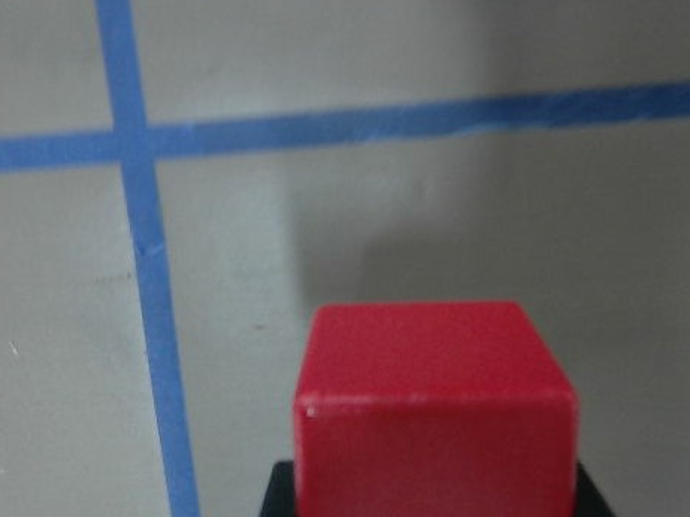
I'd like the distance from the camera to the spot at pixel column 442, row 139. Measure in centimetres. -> 19.8 cm
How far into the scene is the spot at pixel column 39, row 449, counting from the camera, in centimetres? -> 23.1 cm
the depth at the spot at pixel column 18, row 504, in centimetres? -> 23.6 cm
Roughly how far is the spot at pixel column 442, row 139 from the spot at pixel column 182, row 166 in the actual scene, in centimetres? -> 7.6 cm
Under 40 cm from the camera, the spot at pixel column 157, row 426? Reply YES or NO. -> YES
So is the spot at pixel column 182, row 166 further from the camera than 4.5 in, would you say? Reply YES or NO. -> YES
